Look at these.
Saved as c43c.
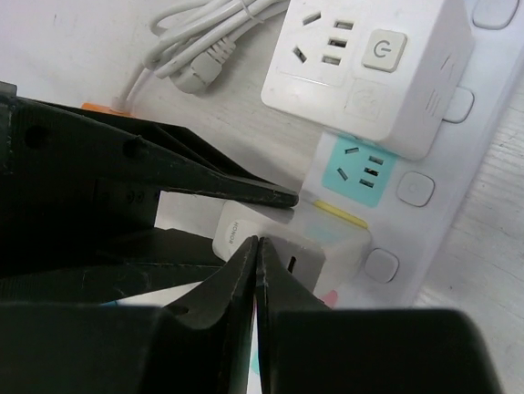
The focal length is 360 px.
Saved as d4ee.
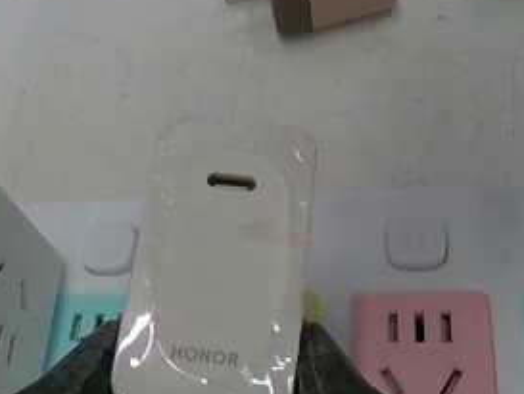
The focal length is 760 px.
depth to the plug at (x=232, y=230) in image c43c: 162 mm
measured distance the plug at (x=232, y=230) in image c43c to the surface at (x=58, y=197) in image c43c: 70 mm
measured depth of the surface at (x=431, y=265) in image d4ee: 192 mm
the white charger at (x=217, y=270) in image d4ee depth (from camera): 122 mm
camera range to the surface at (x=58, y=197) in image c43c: 137 mm
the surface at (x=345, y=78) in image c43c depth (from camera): 128 mm
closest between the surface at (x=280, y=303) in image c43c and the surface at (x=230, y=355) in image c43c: the surface at (x=230, y=355) in image c43c
